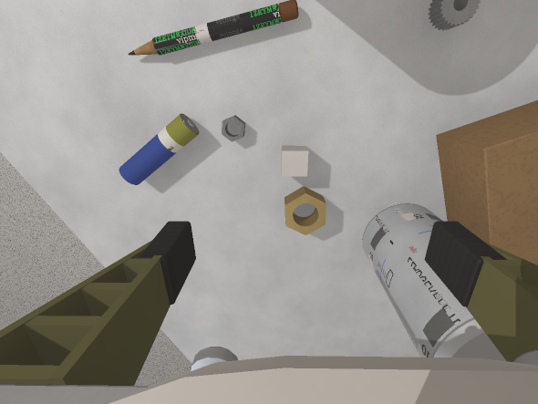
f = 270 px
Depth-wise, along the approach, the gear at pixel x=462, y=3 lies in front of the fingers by 12.2 cm.
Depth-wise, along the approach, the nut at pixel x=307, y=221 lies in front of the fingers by 12.0 cm.
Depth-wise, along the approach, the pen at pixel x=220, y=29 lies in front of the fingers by 11.9 cm.
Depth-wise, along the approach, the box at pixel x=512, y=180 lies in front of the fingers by 7.8 cm.
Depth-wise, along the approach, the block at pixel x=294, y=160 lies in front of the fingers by 11.0 cm.
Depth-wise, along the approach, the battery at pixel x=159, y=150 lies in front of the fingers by 10.9 cm.
